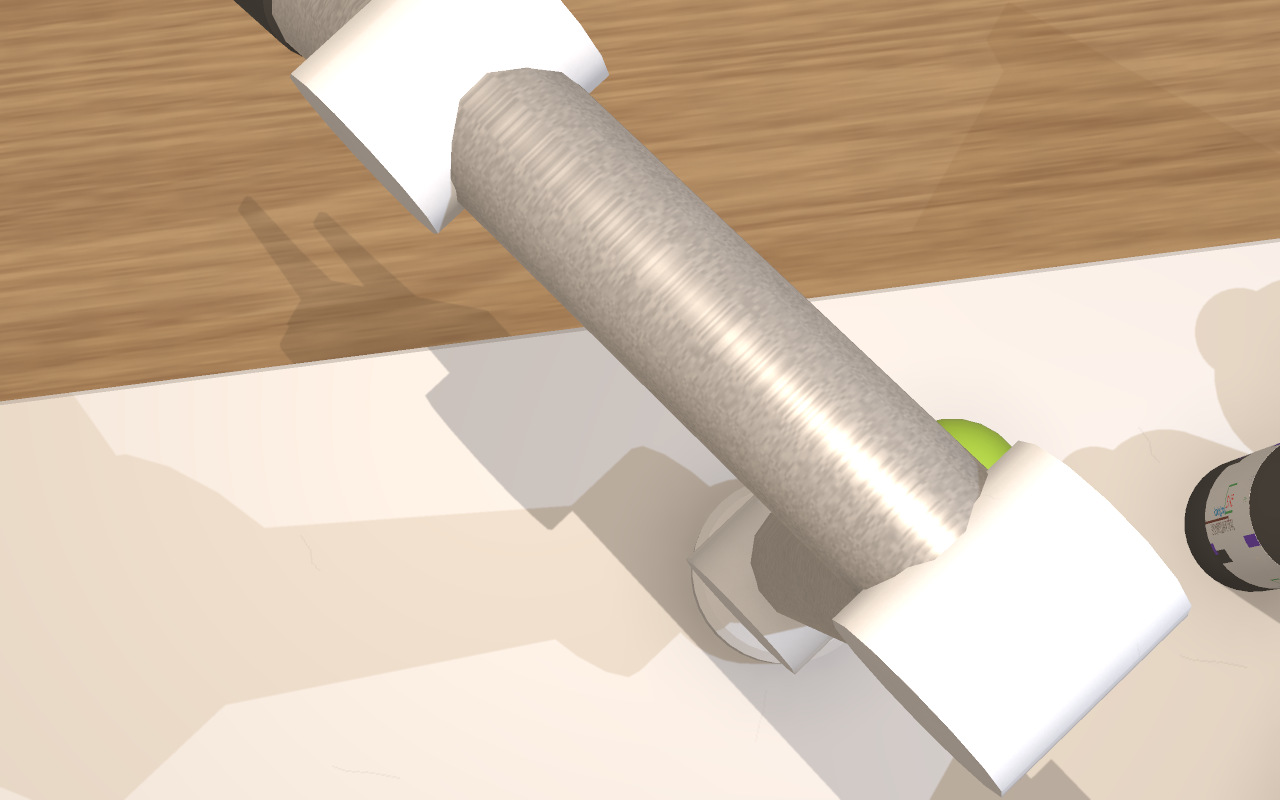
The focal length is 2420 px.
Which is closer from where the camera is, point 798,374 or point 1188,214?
point 798,374

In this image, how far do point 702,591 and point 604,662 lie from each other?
0.062 m

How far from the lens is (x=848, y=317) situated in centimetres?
109.7

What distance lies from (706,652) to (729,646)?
1.4 cm

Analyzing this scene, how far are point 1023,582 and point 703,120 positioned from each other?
1315 millimetres

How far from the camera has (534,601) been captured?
1.082 meters

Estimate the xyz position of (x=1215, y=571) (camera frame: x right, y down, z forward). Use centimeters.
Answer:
(25.3, 7.5, 106.7)

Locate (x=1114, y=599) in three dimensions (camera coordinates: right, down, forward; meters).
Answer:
(0.116, 0.049, 0.592)

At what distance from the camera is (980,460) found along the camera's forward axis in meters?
1.031

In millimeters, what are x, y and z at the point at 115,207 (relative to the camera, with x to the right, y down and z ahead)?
(-404, -148, 1868)

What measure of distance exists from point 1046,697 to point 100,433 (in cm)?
60.7

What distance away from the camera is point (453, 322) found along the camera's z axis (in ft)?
6.099

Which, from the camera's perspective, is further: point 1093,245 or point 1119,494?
point 1093,245

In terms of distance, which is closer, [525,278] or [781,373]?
[781,373]

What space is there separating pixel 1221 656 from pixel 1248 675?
14 mm

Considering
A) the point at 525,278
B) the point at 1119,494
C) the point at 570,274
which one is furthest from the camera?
the point at 525,278

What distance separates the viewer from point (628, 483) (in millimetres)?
1088

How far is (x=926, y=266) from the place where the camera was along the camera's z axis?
73.43 inches

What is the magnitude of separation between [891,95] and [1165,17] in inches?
8.78

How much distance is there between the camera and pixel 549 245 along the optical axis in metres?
0.652

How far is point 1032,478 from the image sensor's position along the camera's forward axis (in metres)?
0.603

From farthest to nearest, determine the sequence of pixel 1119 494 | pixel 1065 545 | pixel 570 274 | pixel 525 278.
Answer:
pixel 525 278 → pixel 1119 494 → pixel 570 274 → pixel 1065 545

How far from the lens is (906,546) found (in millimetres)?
606
